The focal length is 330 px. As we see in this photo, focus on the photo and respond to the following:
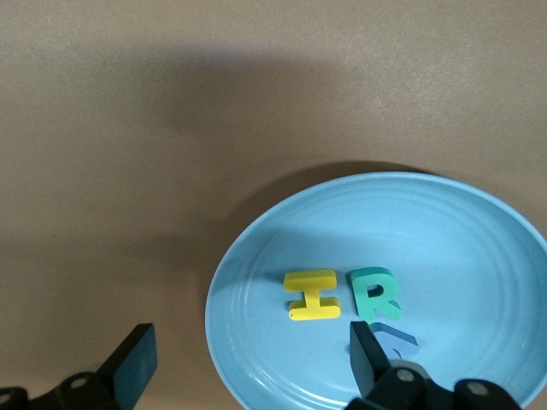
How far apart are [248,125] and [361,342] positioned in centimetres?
11.8

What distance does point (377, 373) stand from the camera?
112 mm

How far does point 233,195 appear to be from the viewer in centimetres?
19.0

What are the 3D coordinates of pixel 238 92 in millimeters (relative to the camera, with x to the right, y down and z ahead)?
(-19, -59, 172)

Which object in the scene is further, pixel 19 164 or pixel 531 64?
pixel 19 164

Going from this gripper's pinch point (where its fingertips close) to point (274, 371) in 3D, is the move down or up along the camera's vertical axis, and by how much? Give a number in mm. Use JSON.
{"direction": "down", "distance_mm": 51}

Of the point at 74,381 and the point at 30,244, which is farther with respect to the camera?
the point at 30,244

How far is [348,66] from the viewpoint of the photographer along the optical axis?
163mm

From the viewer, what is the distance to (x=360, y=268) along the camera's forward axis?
19.5 centimetres

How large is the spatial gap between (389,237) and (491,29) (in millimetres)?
112

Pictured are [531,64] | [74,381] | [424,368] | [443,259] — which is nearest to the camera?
[74,381]

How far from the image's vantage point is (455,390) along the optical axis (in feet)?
0.32

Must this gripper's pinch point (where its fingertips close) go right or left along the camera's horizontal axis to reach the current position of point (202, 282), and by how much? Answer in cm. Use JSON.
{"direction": "left", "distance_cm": 3.6}

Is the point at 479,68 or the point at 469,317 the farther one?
the point at 469,317

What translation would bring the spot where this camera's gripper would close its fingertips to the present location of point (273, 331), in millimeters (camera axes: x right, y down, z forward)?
(9, 22, 50)

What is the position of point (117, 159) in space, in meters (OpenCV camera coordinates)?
(-0.091, -0.027, 0.189)

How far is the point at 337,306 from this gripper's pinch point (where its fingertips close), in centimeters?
5.9

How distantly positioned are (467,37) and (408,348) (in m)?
0.18

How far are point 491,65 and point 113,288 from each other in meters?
0.25

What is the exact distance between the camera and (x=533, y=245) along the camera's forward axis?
16.4cm

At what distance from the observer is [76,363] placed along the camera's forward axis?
24.6 centimetres

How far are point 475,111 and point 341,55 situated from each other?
7.3 cm

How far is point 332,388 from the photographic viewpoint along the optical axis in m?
0.23

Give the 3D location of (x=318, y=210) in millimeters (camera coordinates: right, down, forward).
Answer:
(23, 2, 180)

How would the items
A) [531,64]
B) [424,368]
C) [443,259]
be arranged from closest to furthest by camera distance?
[531,64] < [443,259] < [424,368]

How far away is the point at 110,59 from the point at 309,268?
15.8 centimetres

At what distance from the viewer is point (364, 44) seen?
15.9 cm
